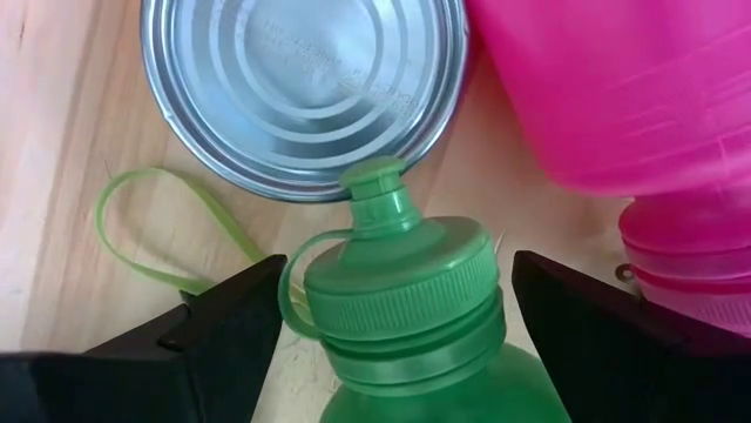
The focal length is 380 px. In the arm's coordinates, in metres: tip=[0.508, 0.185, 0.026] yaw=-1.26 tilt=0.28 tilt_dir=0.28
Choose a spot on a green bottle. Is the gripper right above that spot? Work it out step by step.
Green bottle: at (405, 288)
Where the gripper would land: (411, 275)
Offset right in the image ≈ -0.004 m
Offset up in the image ≈ 0.002 m
Image right, in the arm's axes = (cos(yaw), sin(yaw)) = (cos(-1.26), sin(-1.26)) = (0.306, -0.952)
Image up, in the arm's axes = (-sin(yaw), cos(yaw)) = (0.952, 0.306)
Move = offset right × image right + offset up × image up = -0.004 × (0.306, -0.952) + 0.002 × (0.952, 0.306) = (0.001, 0.004) m
Target = tip + move = (0.508, 0.185) + (0.001, 0.004) = (0.509, 0.189) m
Length of the move = √(0.001² + 0.004²) = 0.004 m
Lined up (within 0.02 m)? 0.004 < 0.02, so yes
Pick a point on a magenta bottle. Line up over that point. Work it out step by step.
Magenta bottle: at (611, 95)
Where the gripper would land: (411, 275)
Offset right in the image ≈ 0.043 m
Offset up in the image ≈ 0.045 m
Image right, in the arm's axes = (cos(yaw), sin(yaw)) = (cos(-1.26), sin(-1.26)) = (0.306, -0.952)
Image up, in the arm's axes = (-sin(yaw), cos(yaw)) = (0.952, 0.306)
Move = offset right × image right + offset up × image up = 0.043 × (0.306, -0.952) + 0.045 × (0.952, 0.306) = (0.056, -0.027) m
Target = tip + move = (0.508, 0.185) + (0.056, -0.027) = (0.564, 0.158) m
Length of the move = √(0.056² + (-0.027)²) = 0.062 m
Lined up before moving (within 0.02 m)? 0.062 ≥ 0.02, so no
